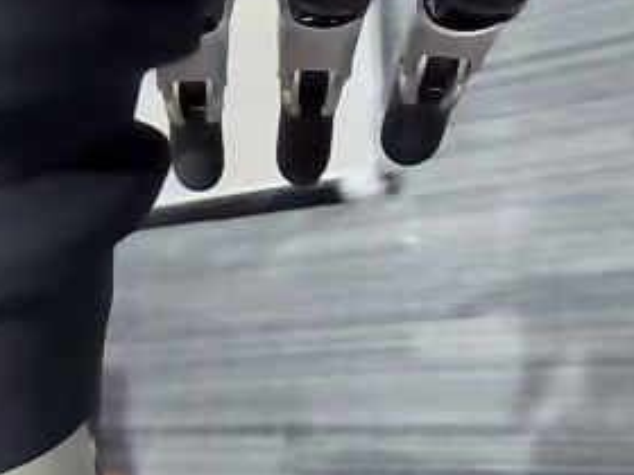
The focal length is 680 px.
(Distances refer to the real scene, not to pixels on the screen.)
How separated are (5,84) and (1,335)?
0.073 feet

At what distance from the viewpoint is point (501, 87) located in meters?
0.704

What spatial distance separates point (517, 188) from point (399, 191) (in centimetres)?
10.4

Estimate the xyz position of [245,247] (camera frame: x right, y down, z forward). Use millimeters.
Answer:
(-75, 11, 704)

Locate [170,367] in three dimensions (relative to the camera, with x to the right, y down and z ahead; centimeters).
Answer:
(-14.7, 13.1, 66.5)

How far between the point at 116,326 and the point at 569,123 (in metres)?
0.478

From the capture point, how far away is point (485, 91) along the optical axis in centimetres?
70.7

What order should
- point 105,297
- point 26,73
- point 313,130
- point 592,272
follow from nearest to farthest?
point 26,73 < point 105,297 < point 313,130 < point 592,272

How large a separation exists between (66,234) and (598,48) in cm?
71.5

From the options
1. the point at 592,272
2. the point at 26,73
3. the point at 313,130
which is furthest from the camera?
the point at 592,272

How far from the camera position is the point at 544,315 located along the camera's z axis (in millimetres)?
599

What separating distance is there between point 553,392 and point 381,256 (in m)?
0.191

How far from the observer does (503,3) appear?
107 mm

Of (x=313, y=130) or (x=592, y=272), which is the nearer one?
(x=313, y=130)

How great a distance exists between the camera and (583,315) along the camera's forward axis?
0.592m

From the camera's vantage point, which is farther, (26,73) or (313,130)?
(313,130)

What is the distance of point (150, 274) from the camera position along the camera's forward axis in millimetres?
721

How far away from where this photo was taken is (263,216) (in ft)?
2.340

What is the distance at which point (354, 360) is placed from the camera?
0.622 meters

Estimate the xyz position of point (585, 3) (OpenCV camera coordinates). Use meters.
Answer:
(0.247, -0.216, 0.720)

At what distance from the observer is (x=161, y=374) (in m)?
0.664

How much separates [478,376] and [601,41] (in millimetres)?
335
